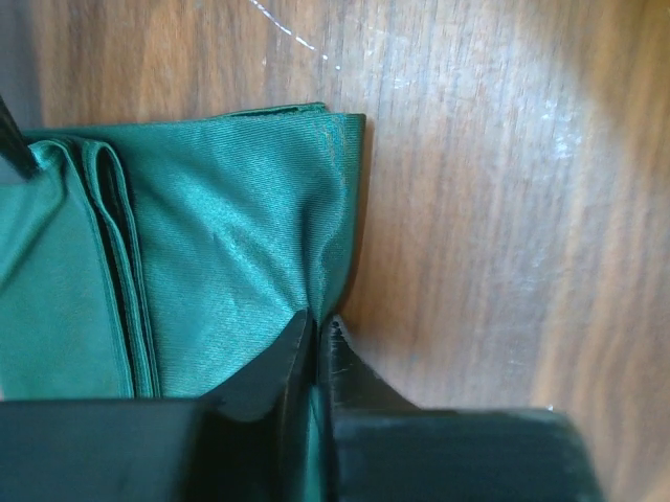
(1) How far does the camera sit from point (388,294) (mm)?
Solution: It's roughly 146 mm from the lens.
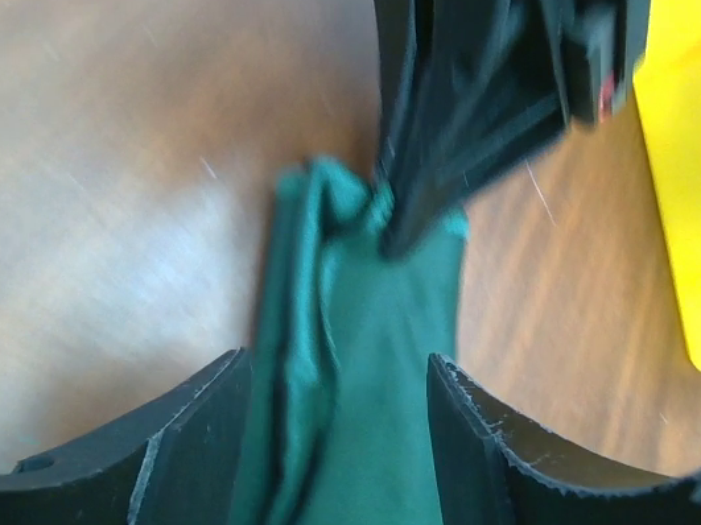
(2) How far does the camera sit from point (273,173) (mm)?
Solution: It's roughly 201 mm from the lens.
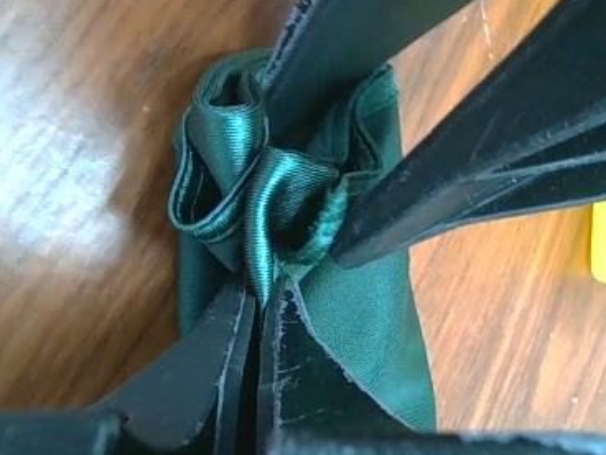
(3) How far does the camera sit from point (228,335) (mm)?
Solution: It's roughly 104 mm from the lens.
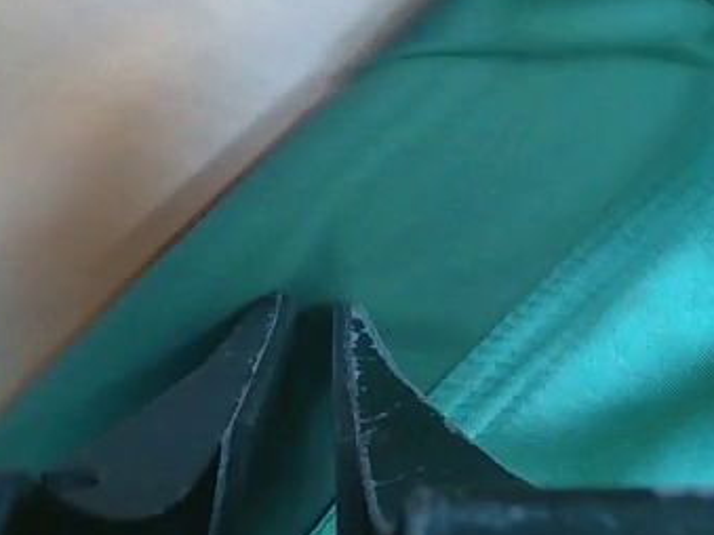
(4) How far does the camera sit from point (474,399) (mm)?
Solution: It's roughly 164 mm from the lens.
